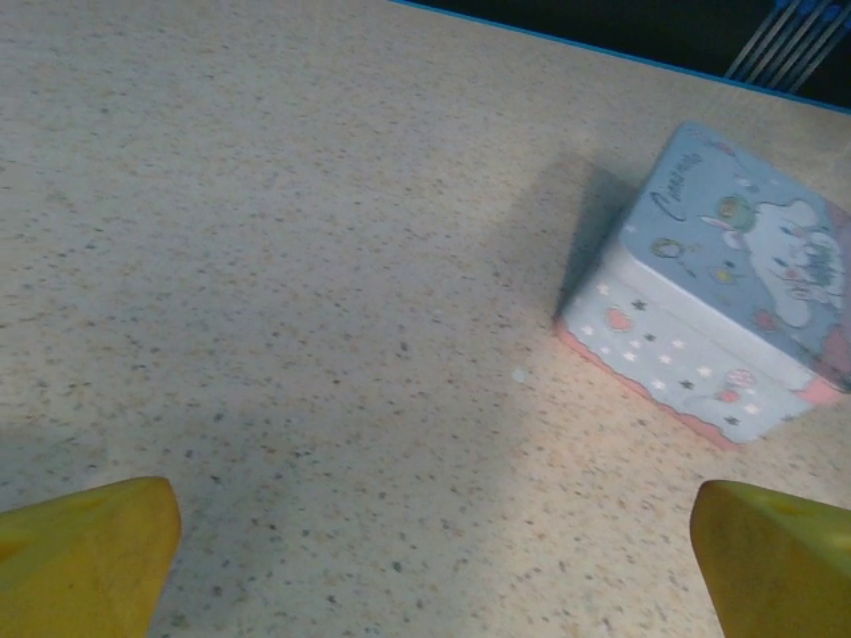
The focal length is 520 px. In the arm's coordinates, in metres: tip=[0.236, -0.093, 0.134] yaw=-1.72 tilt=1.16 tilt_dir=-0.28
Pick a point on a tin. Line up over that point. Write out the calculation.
Tin: at (725, 299)
Going straight down, the gripper lands at: (333, 615)
Error right in the image ≈ 0.159 m
Error up in the image ≈ 0.128 m
Image right, in the arm's axes = (cos(yaw), sin(yaw)) = (cos(-1.72), sin(-1.72)) = (-0.149, -0.989)
Image up, in the arm's axes = (-sin(yaw), cos(yaw)) = (0.989, -0.149)
Move = error right * image right + error up * image up = 0.159 * (-0.149, -0.989) + 0.128 * (0.989, -0.149) = (0.103, -0.176) m
New position = tip + move = (0.236, -0.093) + (0.103, -0.176) = (0.339, -0.269) m
Distance to move = sqrt(0.103^2 + (-0.176)^2) = 0.204 m
Already lined up (within 0.02 m)? 0.204 >= 0.02, so no
